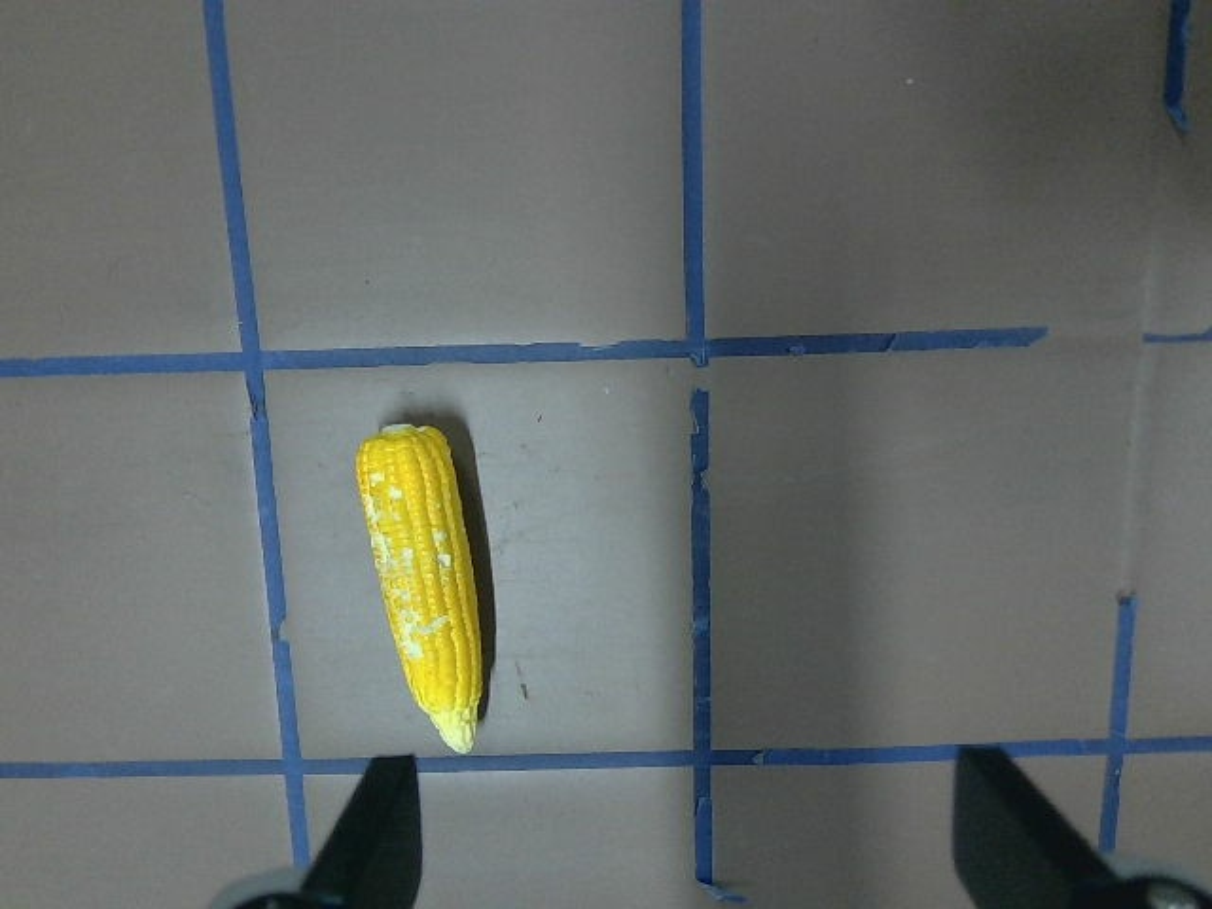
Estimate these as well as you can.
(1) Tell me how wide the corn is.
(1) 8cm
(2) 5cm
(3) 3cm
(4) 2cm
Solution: 2
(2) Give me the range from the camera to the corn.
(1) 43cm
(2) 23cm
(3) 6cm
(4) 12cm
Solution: 1
